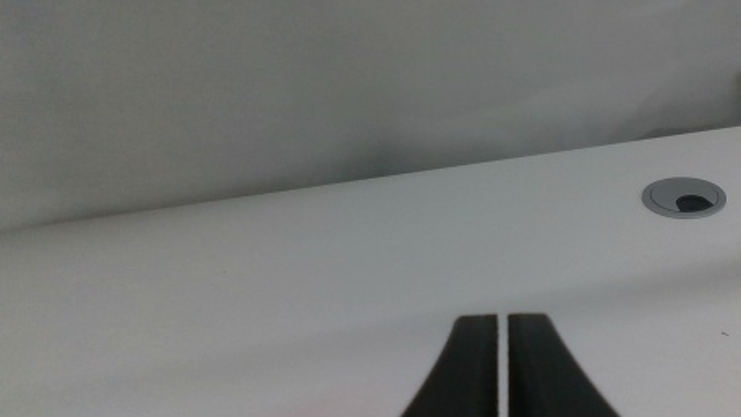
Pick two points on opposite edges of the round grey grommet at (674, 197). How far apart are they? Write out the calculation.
True size: about 5.7 cm
Endpoints: (642, 197), (725, 197)
Size in pixels = 725 - 642 = 83 px
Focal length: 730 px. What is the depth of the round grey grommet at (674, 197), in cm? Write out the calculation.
Distance from the camera = focal length * true size / size in pixels = 730 * 5.7 / 83 = 50.1 cm
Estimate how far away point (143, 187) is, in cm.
57.4
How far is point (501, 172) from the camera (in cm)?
58.3
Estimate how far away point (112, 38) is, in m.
0.52
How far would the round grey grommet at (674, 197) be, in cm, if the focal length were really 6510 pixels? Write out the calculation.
Distance from the camera = focal length * true size / size in pixels = 6510 * 5.7 / 83 = 447.1 cm
